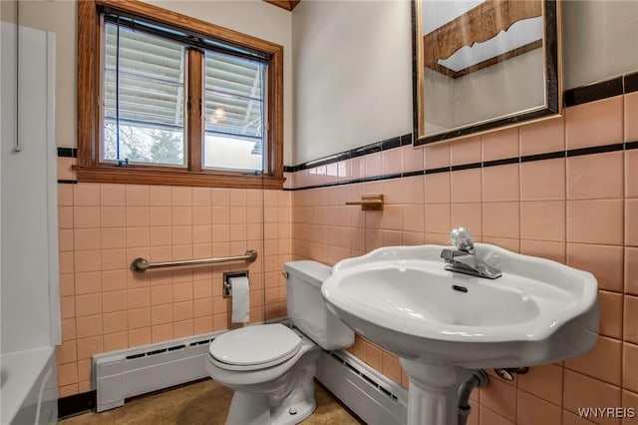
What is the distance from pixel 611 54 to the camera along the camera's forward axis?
67 cm

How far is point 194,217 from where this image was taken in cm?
170

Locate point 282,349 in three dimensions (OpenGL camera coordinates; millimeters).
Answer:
(-157, -592, -1234)

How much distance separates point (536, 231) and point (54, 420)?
1.98 metres

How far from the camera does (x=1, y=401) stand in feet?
2.85

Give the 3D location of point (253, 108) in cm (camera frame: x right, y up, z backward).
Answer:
(-45, 72, -199)

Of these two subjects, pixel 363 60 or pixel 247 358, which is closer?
pixel 247 358

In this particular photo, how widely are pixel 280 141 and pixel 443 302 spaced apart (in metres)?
1.51

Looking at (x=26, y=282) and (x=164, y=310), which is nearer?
(x=26, y=282)

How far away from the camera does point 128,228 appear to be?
1531 millimetres

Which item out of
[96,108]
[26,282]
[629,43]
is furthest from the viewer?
[96,108]

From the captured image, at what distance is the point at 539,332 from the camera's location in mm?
457

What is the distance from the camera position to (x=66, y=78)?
1.39 metres

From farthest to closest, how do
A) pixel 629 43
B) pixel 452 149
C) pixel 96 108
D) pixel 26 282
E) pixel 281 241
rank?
1. pixel 281 241
2. pixel 96 108
3. pixel 26 282
4. pixel 452 149
5. pixel 629 43

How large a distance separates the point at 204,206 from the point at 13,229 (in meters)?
0.80

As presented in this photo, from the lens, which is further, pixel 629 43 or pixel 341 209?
pixel 341 209

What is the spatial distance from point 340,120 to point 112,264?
143 centimetres

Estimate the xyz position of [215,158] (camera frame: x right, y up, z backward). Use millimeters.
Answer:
(-669, 352, -1854)

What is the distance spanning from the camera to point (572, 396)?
0.74 m

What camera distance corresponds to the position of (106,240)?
1.48 metres

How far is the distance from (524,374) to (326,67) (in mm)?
1652

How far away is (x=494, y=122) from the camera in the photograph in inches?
34.4

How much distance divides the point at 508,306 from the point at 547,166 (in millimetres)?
396
